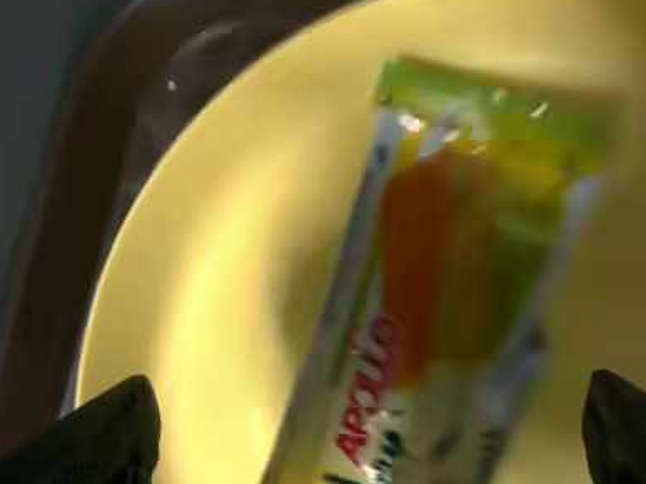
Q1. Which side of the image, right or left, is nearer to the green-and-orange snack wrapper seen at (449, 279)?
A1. right

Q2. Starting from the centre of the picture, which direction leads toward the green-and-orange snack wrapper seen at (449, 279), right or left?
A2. right

